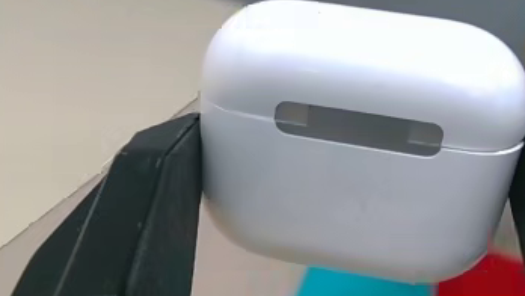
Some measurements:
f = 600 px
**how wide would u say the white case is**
approx. 4.8 centimetres

